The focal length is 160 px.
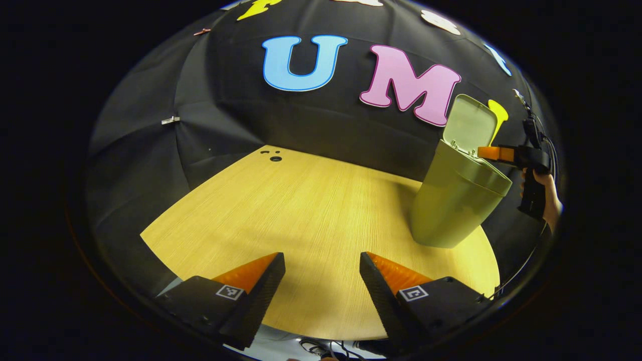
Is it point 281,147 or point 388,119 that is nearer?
point 388,119

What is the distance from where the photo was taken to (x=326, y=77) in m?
0.463

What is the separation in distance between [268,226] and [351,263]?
0.731 feet

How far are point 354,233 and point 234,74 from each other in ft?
2.772

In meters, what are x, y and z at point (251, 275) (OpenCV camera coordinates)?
(-0.055, 0.080, 0.097)

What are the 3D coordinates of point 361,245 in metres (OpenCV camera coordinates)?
(0.100, 0.170, 0.363)

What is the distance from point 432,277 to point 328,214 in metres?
0.361

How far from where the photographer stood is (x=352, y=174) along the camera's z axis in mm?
692

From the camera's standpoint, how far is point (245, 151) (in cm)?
76.7

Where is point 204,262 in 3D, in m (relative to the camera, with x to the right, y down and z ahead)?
(-0.249, 0.188, 0.235)

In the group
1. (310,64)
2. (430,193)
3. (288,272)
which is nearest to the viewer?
(288,272)

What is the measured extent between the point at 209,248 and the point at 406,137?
0.743 metres

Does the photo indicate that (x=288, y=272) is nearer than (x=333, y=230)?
Yes

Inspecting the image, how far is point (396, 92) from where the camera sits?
43.6 cm

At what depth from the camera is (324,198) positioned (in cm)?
50.8

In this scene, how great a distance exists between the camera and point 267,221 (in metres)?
0.385

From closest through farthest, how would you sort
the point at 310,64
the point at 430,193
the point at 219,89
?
the point at 430,193 < the point at 310,64 < the point at 219,89

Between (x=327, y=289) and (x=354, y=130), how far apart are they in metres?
0.601

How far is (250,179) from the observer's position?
53.1 centimetres

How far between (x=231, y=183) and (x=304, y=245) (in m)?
0.348

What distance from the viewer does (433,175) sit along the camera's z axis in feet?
1.220

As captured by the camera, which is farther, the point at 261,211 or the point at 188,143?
the point at 188,143

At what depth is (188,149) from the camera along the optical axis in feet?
1.879
